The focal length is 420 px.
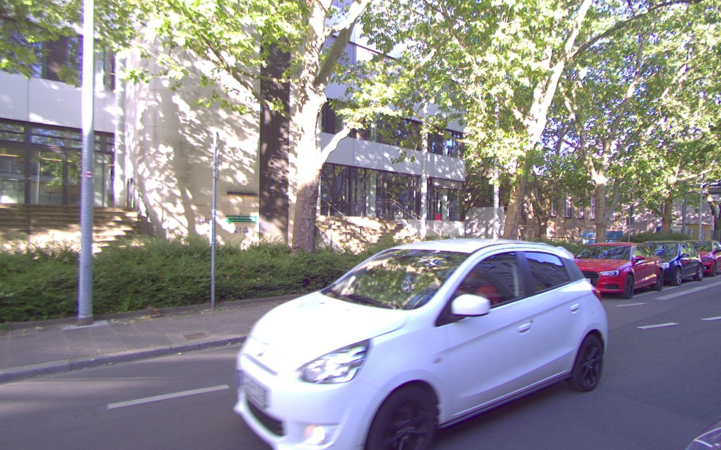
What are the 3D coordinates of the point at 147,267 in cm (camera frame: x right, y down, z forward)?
(-403, 78, 805)

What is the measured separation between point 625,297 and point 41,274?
12322mm

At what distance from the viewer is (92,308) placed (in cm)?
669

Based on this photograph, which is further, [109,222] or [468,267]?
[109,222]

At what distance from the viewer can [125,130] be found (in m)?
15.3

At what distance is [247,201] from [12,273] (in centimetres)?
1016

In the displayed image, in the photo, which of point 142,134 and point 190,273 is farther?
point 142,134

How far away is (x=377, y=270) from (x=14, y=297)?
5813 mm

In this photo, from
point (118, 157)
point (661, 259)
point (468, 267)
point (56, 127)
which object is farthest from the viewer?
point (56, 127)

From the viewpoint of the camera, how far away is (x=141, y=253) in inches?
334

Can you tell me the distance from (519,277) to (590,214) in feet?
186

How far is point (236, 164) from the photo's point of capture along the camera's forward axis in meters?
16.7

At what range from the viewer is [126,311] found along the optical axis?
714 cm

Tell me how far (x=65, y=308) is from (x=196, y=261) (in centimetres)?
243

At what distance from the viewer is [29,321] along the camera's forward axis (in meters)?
6.40

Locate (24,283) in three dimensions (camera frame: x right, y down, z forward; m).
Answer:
(-5.34, 0.89, 6.79)

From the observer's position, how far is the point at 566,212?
4903 centimetres

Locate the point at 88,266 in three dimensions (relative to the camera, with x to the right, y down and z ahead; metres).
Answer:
(-4.23, 0.62, 6.64)

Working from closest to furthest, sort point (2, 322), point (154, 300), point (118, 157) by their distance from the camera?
point (2, 322) < point (154, 300) < point (118, 157)

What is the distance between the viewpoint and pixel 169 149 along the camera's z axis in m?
15.3

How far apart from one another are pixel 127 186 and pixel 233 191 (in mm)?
3730

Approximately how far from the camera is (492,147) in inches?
536

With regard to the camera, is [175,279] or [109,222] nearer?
[175,279]
